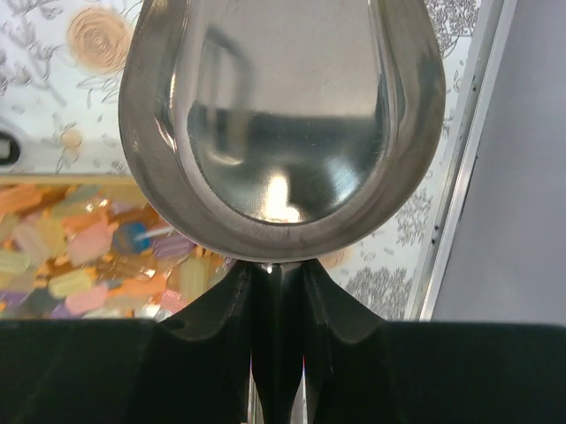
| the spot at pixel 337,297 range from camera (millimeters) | 94 |
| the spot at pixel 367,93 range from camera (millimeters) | 155 |
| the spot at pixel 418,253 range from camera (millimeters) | 268 |
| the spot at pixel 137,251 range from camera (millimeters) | 225 |
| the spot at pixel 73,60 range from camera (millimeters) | 218 |
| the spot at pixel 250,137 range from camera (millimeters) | 157 |
